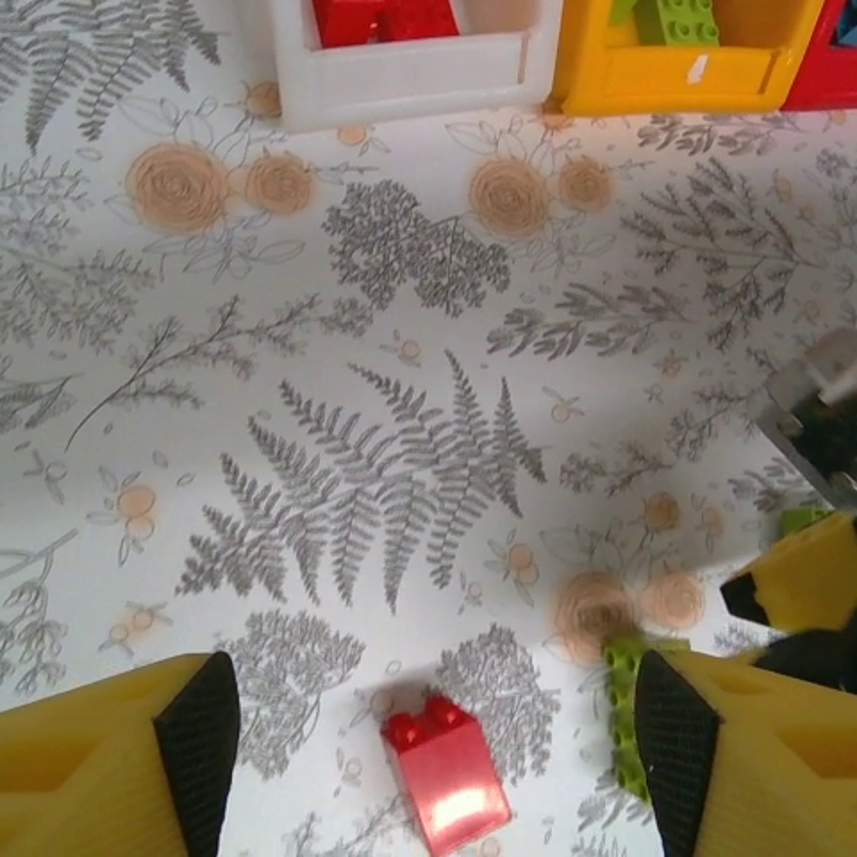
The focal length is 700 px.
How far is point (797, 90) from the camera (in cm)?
33.9
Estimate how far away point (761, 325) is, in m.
0.35
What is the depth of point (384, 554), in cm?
28.2
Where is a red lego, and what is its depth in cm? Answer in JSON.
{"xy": [449, 786], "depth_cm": 24.1}
